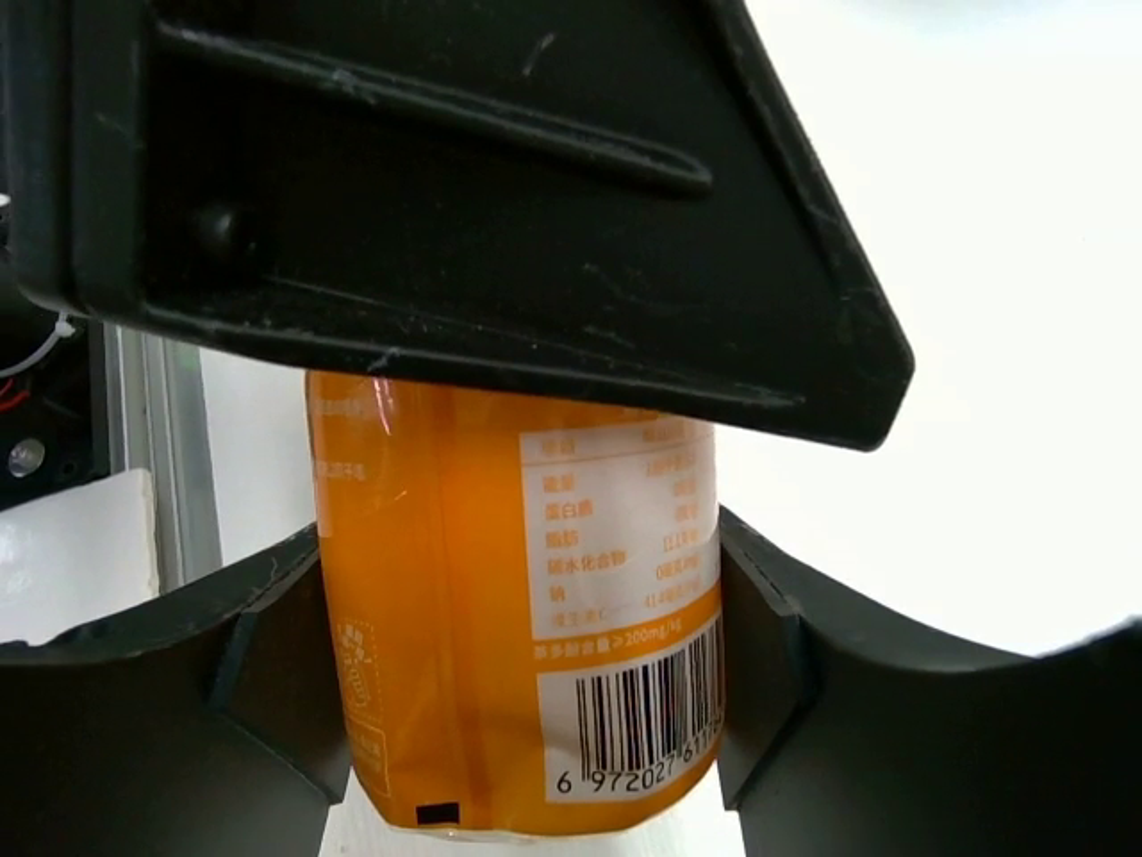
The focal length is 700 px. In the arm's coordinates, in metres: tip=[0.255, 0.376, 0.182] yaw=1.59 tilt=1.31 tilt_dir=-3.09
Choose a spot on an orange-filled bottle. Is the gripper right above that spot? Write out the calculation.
Orange-filled bottle: pixel (521, 543)
Spot straight below the gripper: (541, 516)
Gap right in the picture ≈ 0.008 m, ignoring height (the point only appears left of the landing spot because of the viewpoint)
Gap up in the picture ≈ -0.022 m
Picture right, in the arm's axes = (cos(yaw), sin(yaw)) = (cos(1.59), sin(1.59)) = (-0.019, 1.000)
Picture up, in the arm's axes = (-sin(yaw), cos(yaw)) = (-1.000, -0.019)
Move = gap right · picture right + gap up · picture up = 0.008 · (-0.019, 1.000) + (-0.022) · (-1.000, -0.019) = (0.022, 0.008) m
Target = tip + move = (0.255, 0.376) + (0.022, 0.008) = (0.277, 0.384) m
Length of the move = √(0.022² + 0.008²) = 0.023 m
Lined up (within 0.02 m)? 0.023 ≥ 0.02, so no
